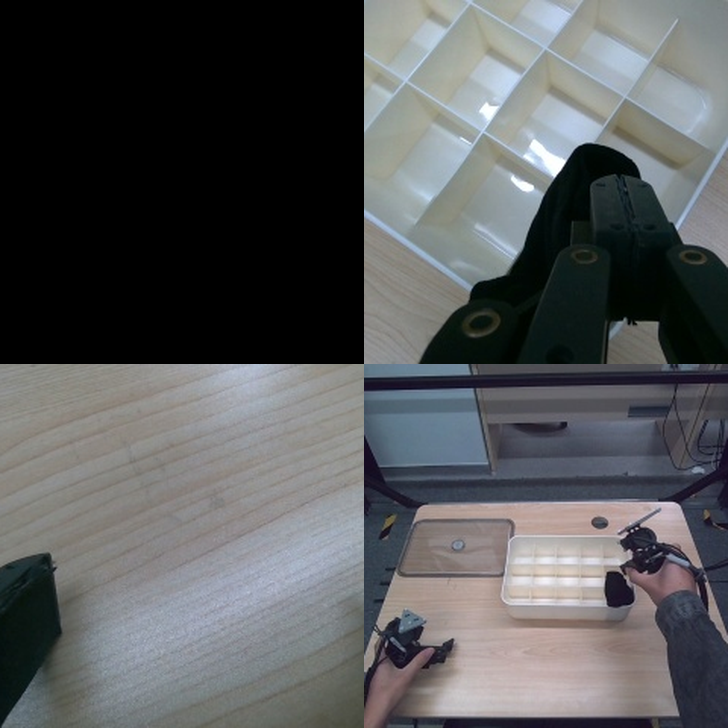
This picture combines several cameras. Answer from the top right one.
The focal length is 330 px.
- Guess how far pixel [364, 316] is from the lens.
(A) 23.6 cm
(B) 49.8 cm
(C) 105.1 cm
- A
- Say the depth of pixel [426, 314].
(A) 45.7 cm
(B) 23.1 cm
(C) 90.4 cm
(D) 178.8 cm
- B
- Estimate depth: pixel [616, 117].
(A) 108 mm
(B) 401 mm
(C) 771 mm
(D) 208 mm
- D
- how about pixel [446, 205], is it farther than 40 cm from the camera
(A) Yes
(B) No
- B
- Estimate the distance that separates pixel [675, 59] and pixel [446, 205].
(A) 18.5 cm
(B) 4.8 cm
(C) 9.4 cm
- A
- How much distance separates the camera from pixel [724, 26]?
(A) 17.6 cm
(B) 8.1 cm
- A
